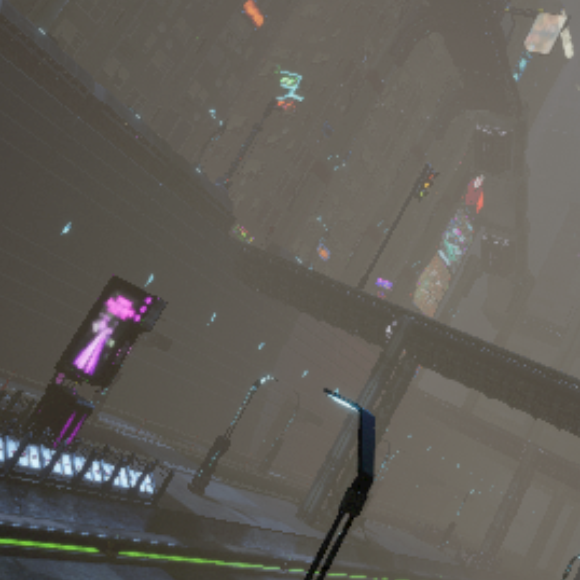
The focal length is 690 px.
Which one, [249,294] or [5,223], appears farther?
[249,294]

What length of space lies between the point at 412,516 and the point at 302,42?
5047 centimetres

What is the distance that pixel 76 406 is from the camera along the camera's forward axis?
22.0 meters

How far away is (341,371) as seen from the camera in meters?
58.3

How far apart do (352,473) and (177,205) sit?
17787 millimetres

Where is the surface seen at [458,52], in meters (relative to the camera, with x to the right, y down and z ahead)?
(15.06, -20.94, 59.24)

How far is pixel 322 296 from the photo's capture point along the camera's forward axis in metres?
40.0

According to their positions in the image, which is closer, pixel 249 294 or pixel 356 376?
pixel 249 294

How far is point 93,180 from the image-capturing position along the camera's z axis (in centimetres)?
3547

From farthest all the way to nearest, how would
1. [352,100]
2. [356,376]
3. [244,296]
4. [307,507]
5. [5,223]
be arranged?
[356,376], [352,100], [244,296], [307,507], [5,223]

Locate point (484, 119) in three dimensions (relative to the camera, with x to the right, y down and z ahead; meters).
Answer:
(19.76, -17.16, 67.25)

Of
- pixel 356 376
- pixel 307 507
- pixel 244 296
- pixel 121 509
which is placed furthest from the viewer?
pixel 356 376

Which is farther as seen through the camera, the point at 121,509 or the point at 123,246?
the point at 123,246

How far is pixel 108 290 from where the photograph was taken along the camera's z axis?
2351 centimetres

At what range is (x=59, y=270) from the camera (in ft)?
117

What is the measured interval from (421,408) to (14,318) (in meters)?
46.9

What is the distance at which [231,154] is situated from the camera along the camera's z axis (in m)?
61.0

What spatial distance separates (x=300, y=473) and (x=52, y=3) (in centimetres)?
3938

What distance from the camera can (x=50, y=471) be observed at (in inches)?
806

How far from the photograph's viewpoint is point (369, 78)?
55.4 meters

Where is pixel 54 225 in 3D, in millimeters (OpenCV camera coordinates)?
(-10945, -3109, 35067)

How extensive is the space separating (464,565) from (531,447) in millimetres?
16118

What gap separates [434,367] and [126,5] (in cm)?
2991
